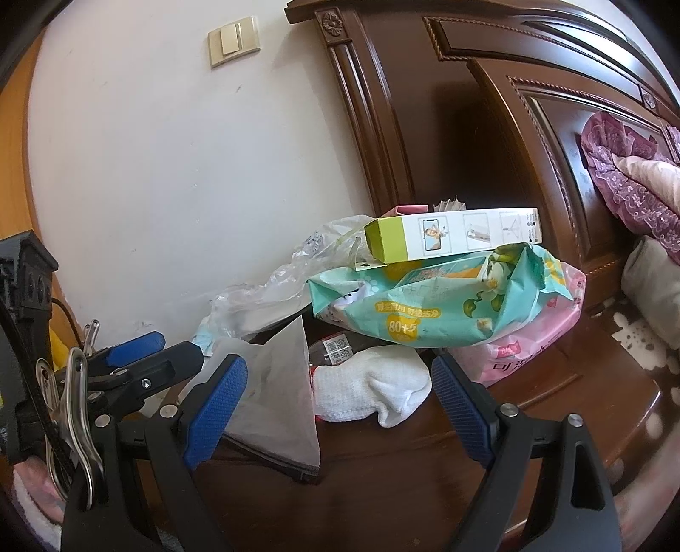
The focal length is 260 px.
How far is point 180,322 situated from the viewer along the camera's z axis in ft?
1.99

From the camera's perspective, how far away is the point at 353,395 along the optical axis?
0.16 meters

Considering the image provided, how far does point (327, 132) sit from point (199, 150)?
244 mm

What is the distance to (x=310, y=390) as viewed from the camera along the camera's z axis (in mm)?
153

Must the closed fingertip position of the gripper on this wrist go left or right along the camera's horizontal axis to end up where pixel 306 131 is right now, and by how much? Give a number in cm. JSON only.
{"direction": "left", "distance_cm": 5.7}

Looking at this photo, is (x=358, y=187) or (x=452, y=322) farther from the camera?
(x=358, y=187)

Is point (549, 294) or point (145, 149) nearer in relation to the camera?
point (549, 294)

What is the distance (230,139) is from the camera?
1.292ft

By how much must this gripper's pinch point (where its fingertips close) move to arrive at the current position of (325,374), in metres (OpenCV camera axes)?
(-0.011, 0.022, 0.039)

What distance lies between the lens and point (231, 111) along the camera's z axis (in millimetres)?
365

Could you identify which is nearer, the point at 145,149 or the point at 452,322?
the point at 452,322

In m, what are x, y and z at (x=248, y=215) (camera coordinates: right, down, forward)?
(-0.177, -0.137, 0.477)

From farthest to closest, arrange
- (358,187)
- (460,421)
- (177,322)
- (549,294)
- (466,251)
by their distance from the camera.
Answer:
1. (177,322)
2. (358,187)
3. (466,251)
4. (549,294)
5. (460,421)

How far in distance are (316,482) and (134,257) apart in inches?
26.02

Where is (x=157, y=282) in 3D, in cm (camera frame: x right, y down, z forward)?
(-45.7, -1.0, 54.7)

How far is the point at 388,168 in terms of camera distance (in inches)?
15.24

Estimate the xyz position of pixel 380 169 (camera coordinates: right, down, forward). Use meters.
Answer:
(0.065, -0.187, 0.387)

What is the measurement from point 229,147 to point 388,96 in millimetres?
289

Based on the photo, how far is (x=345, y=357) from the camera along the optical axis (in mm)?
198

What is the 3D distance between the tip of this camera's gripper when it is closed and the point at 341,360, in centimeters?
7.2

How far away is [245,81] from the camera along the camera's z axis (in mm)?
337

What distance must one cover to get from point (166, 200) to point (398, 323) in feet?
1.77

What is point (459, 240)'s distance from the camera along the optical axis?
0.23m

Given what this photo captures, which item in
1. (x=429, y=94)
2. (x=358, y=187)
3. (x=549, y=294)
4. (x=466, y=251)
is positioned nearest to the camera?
(x=549, y=294)

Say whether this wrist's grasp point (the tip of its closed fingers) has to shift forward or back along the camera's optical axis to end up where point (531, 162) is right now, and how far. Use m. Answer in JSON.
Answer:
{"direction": "forward", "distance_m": 0.092}

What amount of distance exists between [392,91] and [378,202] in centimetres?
19.2

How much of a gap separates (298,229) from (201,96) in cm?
33.7
